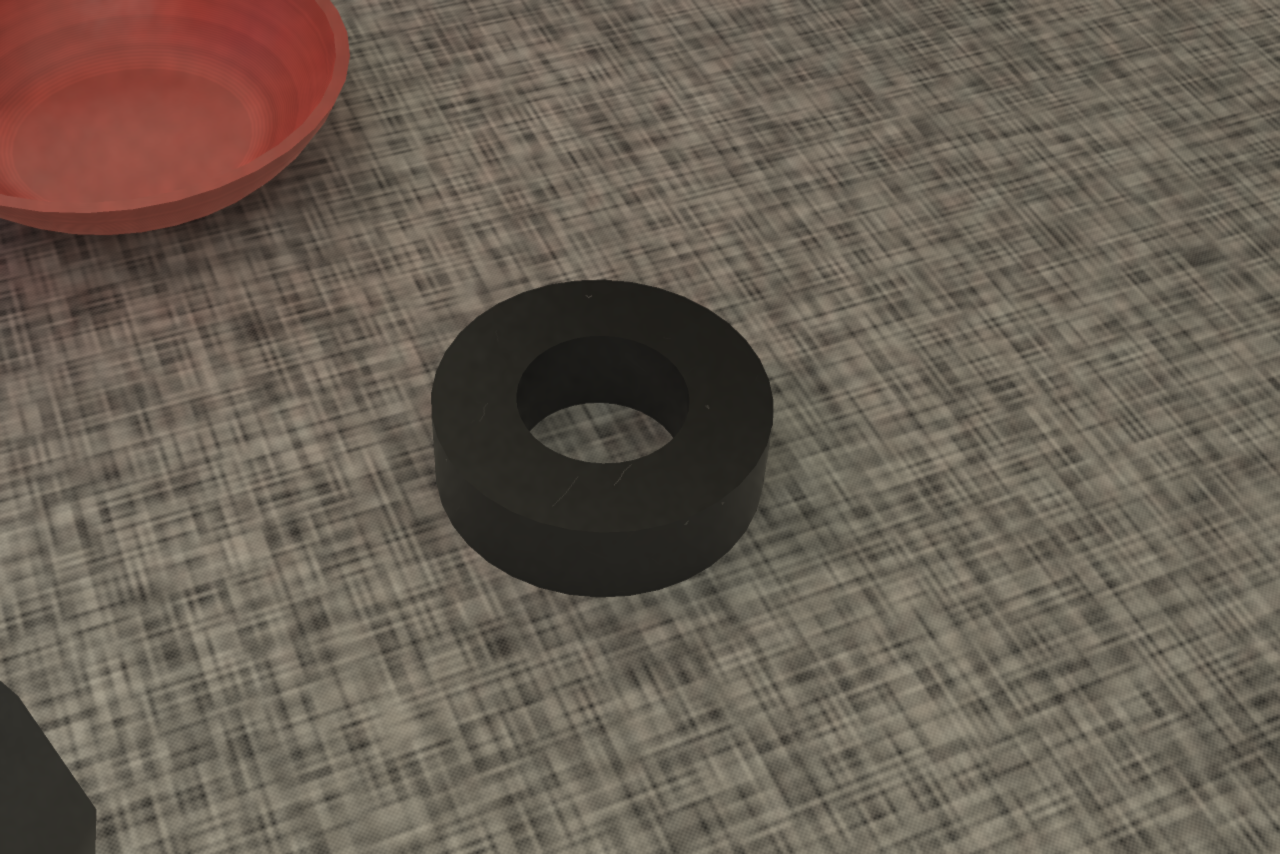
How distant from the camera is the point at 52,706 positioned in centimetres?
27.8

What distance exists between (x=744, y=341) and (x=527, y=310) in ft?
0.14

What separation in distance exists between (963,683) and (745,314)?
9.7cm

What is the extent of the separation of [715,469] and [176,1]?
0.622 feet

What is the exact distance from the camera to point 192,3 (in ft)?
1.28

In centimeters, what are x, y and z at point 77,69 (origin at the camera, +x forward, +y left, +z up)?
(38.5, 13.1, 8.3)

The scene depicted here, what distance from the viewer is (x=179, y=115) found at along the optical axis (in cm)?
37.8

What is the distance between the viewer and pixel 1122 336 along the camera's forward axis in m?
0.35

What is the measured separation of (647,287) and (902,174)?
0.288ft

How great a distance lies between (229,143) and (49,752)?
0.25 meters

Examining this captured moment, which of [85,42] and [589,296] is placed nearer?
[589,296]

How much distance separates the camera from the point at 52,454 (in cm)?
31.5

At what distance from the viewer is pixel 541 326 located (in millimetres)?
317

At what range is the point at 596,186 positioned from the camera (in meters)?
0.37

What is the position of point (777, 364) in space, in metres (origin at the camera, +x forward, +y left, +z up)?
(0.340, -0.028, 0.013)

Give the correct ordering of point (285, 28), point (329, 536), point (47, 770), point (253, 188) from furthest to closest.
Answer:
point (285, 28) > point (253, 188) > point (329, 536) > point (47, 770)

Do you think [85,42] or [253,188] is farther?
[85,42]

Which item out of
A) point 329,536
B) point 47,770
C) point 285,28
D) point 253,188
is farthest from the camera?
point 285,28

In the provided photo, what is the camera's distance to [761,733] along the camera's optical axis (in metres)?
0.28

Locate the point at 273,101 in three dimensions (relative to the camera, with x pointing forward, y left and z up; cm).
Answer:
(37.8, 8.4, 7.4)

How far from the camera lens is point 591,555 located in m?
0.29

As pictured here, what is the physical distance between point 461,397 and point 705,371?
46 millimetres
